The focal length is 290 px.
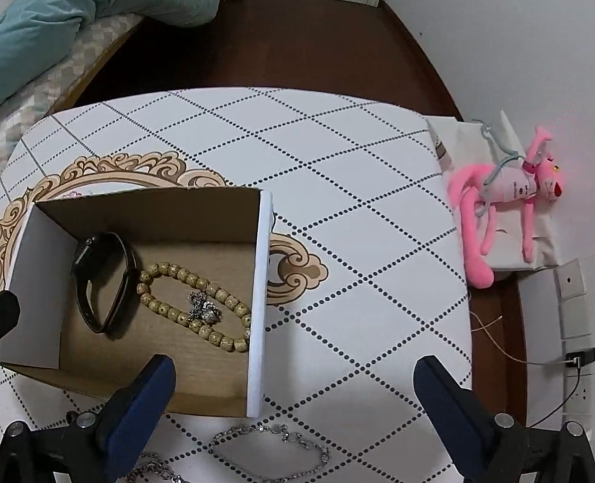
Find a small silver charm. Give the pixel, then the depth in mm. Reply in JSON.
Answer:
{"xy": [204, 308], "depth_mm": 194}

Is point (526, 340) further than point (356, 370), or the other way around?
point (526, 340)

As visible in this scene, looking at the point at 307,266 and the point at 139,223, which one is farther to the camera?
the point at 307,266

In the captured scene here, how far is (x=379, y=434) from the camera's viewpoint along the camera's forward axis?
170 millimetres

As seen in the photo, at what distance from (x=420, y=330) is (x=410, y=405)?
5.9cm

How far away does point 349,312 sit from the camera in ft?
0.68

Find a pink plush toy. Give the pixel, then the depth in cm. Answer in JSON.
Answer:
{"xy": [509, 196], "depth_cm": 54.4}

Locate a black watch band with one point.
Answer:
(105, 280)

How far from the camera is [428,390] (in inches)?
3.41

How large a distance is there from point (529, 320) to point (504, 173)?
0.39m

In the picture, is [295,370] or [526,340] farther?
[526,340]

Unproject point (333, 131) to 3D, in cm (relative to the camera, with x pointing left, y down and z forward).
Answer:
(-3.6, -11.3, 28.2)

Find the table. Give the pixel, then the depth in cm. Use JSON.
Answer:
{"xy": [344, 167], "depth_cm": 26.2}

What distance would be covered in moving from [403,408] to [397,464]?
1.83 inches

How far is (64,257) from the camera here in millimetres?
186

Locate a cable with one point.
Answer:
(578,380)

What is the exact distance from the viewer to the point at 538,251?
0.54m

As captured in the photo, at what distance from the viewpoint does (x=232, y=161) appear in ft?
0.84

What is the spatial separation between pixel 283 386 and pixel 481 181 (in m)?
0.63

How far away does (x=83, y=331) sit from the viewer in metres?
0.18

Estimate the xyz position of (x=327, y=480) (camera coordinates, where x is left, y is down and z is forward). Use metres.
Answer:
(-0.022, 0.166, 0.153)

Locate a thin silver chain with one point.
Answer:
(270, 455)

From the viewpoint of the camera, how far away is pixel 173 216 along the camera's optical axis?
0.18 m
